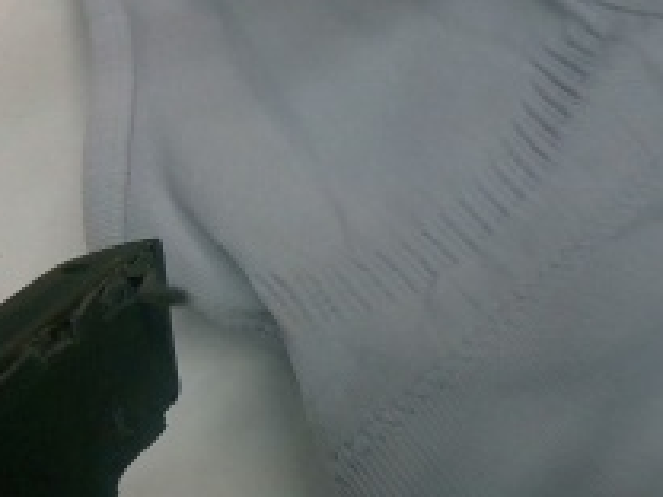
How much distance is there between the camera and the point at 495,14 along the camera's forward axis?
19.1 cm

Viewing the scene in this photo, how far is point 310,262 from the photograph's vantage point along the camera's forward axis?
15.7 centimetres

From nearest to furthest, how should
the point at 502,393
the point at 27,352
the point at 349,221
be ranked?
the point at 27,352 < the point at 502,393 < the point at 349,221

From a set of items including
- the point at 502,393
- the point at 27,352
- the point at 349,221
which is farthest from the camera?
the point at 349,221

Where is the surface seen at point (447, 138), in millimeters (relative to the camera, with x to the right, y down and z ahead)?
(30, -28, 175)

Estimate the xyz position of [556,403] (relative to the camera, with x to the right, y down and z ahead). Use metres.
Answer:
(0.048, 0.033, 0.143)

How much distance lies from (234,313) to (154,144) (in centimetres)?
5.0

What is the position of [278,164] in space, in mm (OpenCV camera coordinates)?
(-13, -21, 180)

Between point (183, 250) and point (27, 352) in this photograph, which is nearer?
point (27, 352)

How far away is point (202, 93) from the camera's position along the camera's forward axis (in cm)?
19.3

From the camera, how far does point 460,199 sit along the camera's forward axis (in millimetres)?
165

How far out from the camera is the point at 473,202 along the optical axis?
164 millimetres

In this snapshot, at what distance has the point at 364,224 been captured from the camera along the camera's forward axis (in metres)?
0.166

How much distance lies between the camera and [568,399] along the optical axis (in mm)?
144

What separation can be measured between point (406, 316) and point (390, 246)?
0.019 m

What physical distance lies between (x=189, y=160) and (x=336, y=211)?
0.126ft

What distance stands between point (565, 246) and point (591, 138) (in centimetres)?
3.1

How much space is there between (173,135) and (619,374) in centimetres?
12.3

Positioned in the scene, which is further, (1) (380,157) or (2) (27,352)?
(1) (380,157)

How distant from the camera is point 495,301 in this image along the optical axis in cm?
15.0

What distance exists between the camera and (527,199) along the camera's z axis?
16.1 cm

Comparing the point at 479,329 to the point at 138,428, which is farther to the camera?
the point at 479,329

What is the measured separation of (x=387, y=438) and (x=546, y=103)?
0.093 metres
